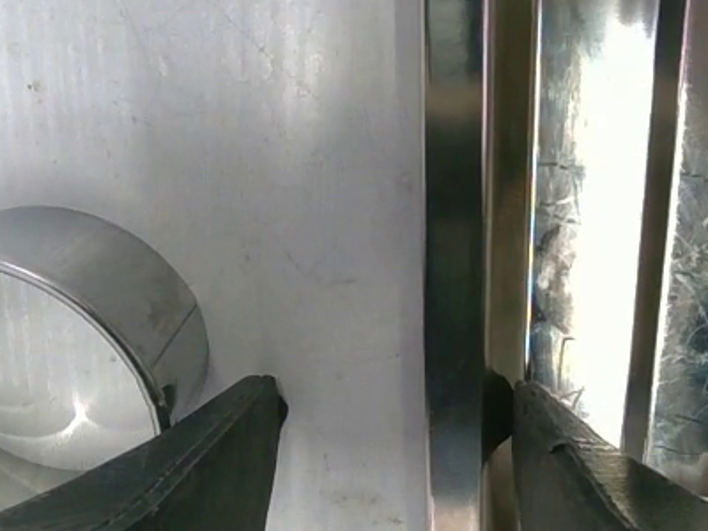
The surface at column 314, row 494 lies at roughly 15.8 cm from the camera.
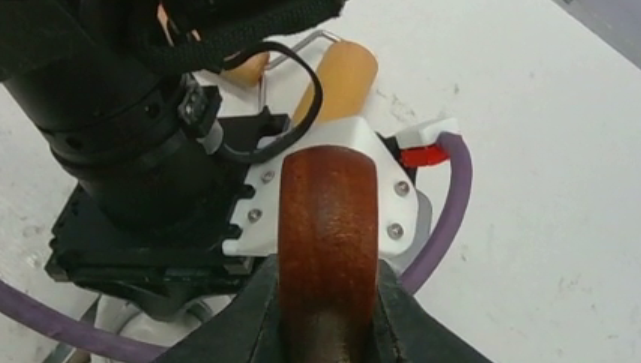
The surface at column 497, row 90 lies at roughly 52.7 cm from the camera.
